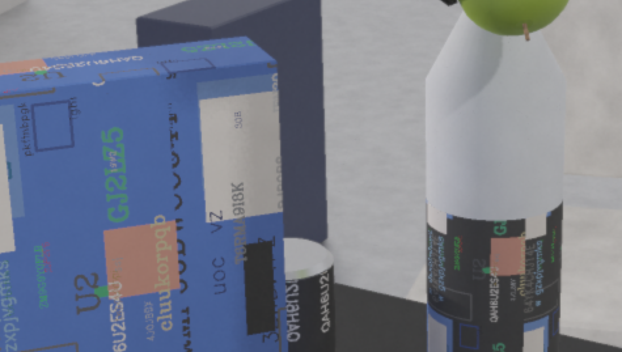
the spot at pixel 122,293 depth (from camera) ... 837 mm
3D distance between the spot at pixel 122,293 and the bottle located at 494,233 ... 262 mm
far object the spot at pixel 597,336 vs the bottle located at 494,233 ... the spot at pixel 597,336
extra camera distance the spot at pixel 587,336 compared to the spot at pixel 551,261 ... 991 mm
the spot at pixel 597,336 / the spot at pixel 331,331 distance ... 1030 mm
